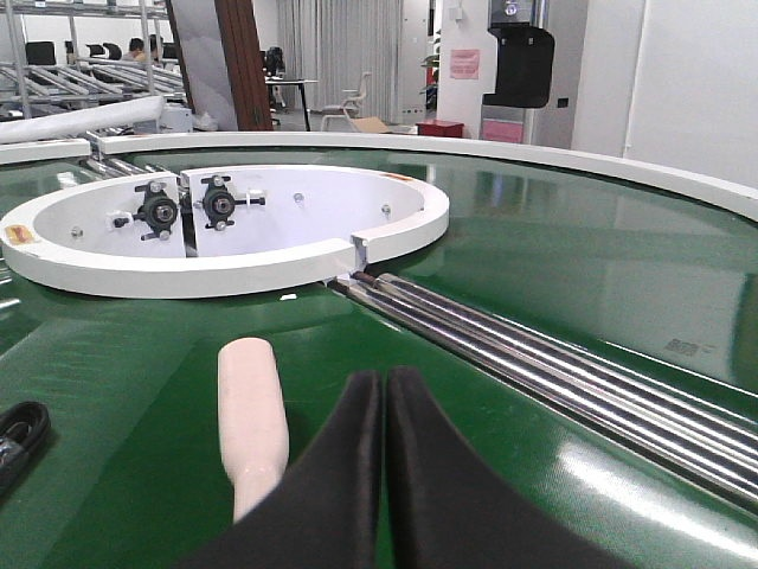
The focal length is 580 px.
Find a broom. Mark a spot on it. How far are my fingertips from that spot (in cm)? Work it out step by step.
Where the fingertips would meet: at (378, 412), depth ≈ 12.0 cm
Broom: at (251, 416), depth ≈ 33.2 cm
Ahead = object depth - fingertip depth = 33.2 - 12.0 = 21.2 cm
Right of the fingertips ≈ -7.2 cm
Down from the fingertips ≈ 5.5 cm
Total distance = sqrt(ahead^2 + right^2 + down^2) = sqrt(21.2^2 + (-7.2)^2 + 5.5^2) = 23.1 cm
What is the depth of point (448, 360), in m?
0.513
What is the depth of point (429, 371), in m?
0.496
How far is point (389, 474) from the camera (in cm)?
11.0
